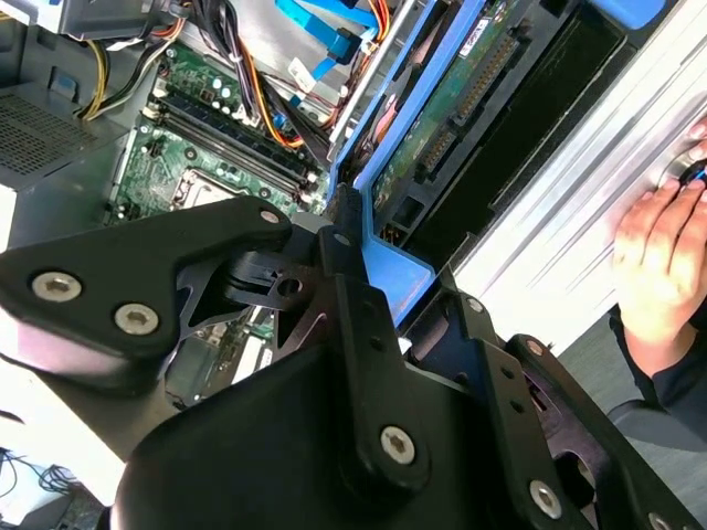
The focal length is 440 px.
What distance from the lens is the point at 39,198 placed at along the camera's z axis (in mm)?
299

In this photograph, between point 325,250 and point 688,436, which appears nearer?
point 325,250

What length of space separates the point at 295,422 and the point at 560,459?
7.1cm

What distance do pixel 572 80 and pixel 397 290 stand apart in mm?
77

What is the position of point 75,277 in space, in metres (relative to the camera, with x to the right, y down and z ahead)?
(-0.045, 0.003, 0.070)

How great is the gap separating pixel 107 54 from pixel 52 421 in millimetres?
358

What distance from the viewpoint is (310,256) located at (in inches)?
4.48

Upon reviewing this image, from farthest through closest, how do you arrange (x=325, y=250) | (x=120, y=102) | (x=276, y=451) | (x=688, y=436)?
(x=688, y=436) → (x=120, y=102) → (x=325, y=250) → (x=276, y=451)

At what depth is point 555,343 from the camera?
518mm

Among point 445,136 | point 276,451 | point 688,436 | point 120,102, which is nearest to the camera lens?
point 276,451

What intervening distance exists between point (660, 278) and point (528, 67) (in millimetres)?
374

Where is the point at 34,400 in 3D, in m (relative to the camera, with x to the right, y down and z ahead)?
(-0.048, 0.021, 0.065)

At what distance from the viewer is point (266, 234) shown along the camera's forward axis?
10.5cm

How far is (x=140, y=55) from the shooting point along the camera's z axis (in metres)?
0.365

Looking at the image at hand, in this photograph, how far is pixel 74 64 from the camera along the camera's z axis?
0.372 m

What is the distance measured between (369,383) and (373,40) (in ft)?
0.897

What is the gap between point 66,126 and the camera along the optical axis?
1.161ft

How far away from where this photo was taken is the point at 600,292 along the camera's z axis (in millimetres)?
478

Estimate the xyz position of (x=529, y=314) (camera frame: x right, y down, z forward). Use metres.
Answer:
(0.202, 0.060, 0.497)

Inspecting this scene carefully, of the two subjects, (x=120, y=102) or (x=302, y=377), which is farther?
(x=120, y=102)

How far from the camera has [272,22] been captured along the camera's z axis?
35.8 cm

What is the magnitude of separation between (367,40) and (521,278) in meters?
0.301

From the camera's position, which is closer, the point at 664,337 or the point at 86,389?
the point at 86,389
